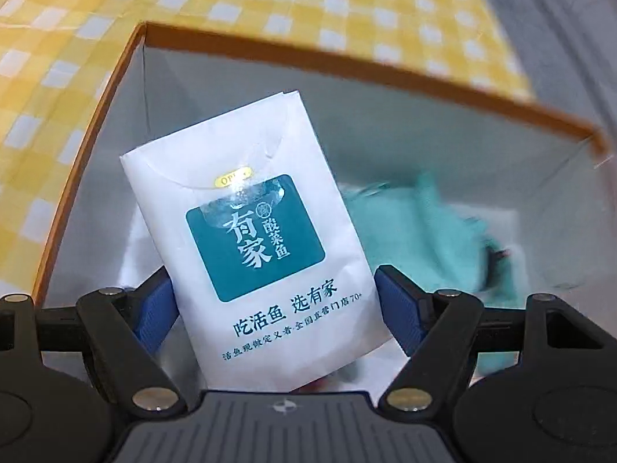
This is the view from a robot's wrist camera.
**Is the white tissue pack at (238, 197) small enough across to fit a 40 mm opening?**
No.

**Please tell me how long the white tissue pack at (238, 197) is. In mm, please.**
90 mm.

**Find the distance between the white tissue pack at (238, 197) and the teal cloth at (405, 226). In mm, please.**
157 mm.

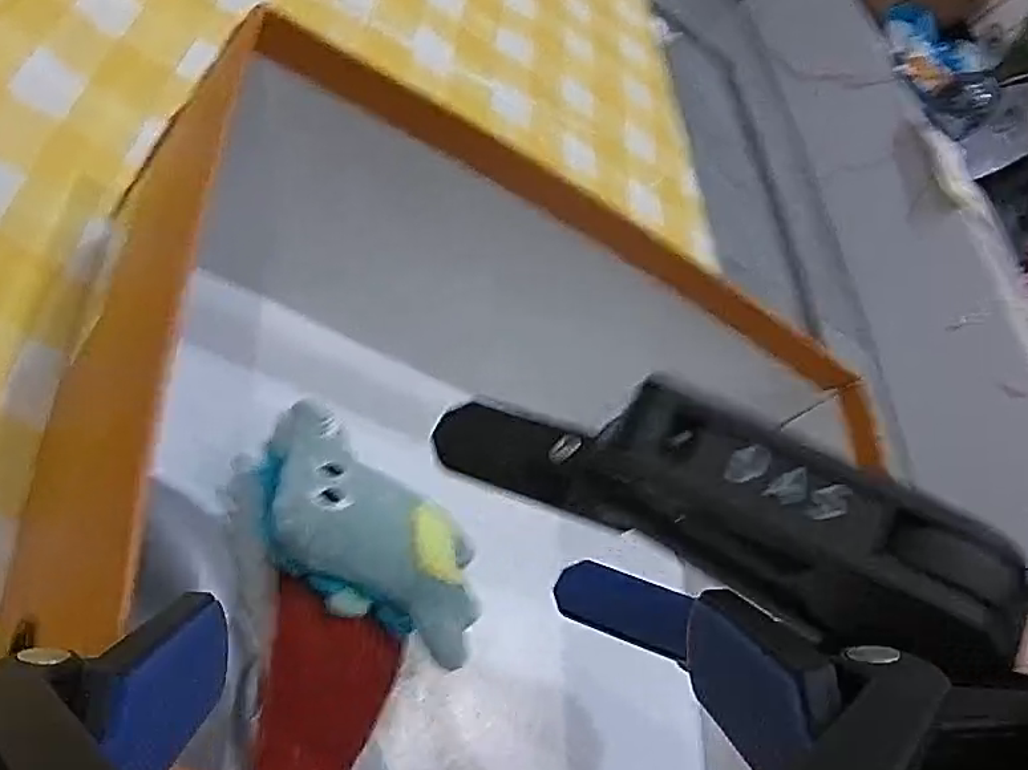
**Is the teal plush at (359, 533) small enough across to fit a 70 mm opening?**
Yes.

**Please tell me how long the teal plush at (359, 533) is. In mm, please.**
85 mm.

